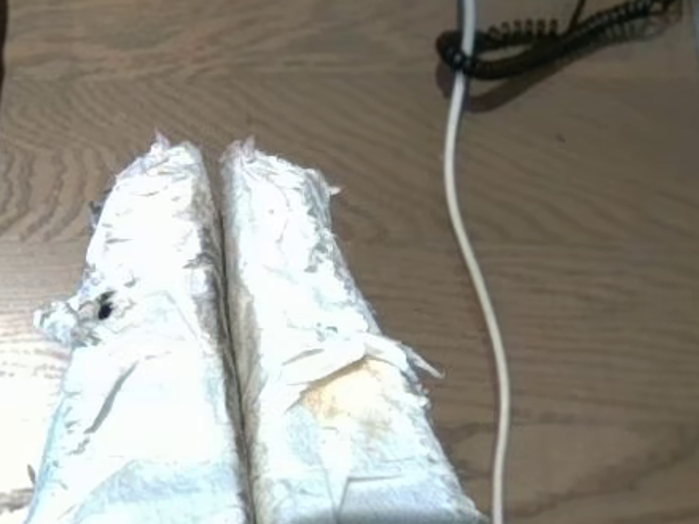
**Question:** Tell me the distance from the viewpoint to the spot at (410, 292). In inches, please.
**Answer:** Close to 30.6 in.

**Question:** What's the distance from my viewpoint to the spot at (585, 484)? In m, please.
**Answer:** It's roughly 0.748 m from the lens.

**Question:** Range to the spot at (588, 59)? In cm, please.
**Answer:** Roughly 86.4 cm.

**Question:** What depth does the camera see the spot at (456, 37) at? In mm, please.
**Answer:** 844 mm from the camera.

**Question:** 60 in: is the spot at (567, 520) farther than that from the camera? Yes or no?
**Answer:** No.

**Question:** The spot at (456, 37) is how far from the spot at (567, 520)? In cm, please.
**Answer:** I'd say 37.4 cm.

